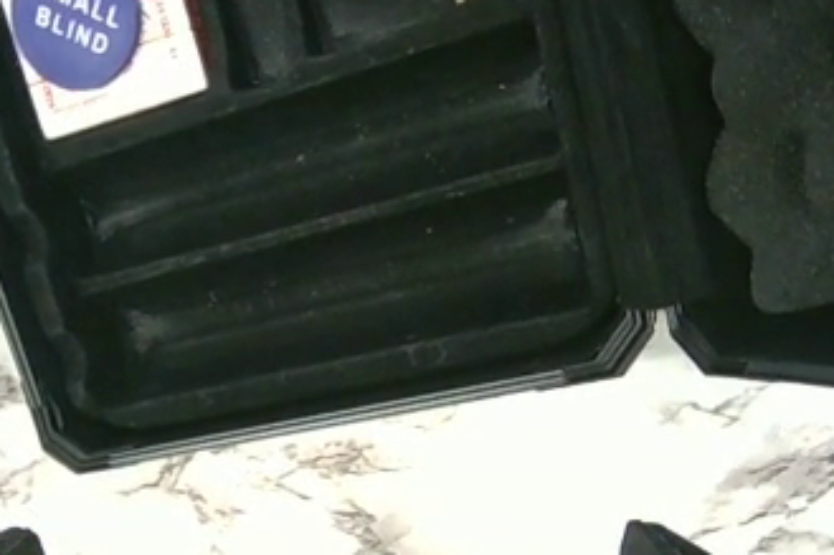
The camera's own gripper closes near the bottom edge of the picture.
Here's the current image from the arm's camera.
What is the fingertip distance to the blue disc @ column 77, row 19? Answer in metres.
0.252

